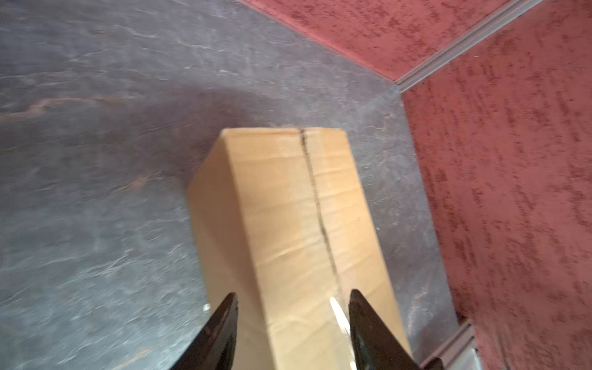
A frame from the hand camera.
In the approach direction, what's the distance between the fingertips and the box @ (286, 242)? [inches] 2.2 inches ahead.
